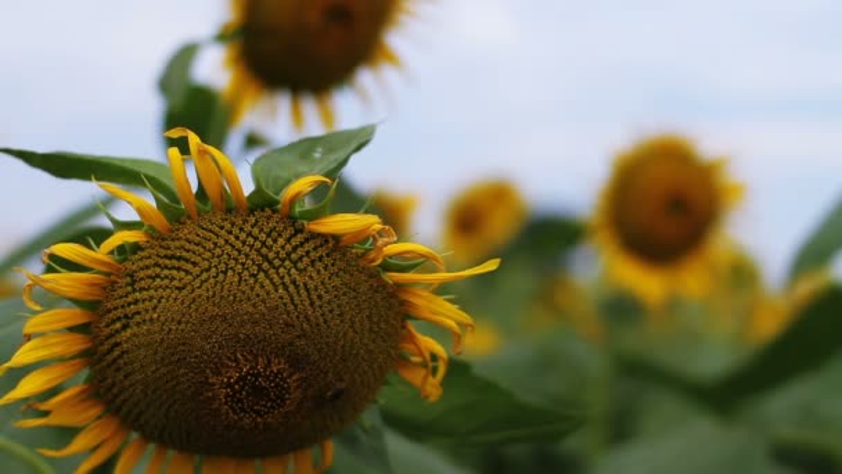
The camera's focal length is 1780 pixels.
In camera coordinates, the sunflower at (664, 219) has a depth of 223.6 cm.
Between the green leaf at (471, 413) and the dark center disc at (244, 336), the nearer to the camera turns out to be the dark center disc.
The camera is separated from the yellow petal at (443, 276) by 91.2 cm.
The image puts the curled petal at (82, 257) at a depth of 90.5 cm.
